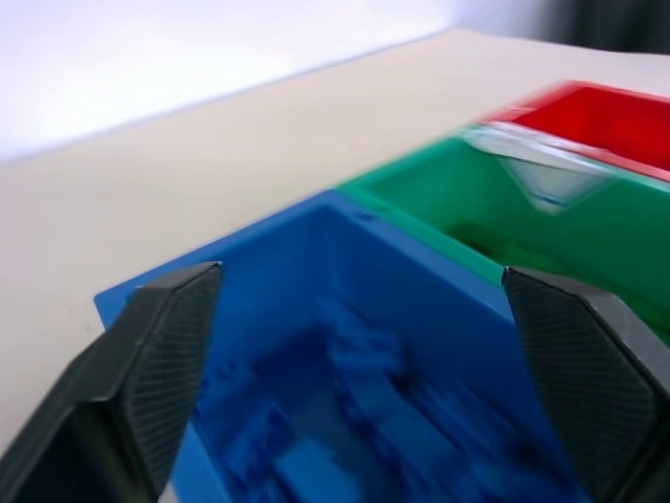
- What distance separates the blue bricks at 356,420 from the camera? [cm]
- 18.4 cm
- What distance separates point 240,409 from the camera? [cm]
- 18.6 cm
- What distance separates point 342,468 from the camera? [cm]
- 16.9 cm
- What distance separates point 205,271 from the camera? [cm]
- 9.1 cm
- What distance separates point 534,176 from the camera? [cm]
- 24.8 cm
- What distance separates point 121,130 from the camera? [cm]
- 51.5 cm
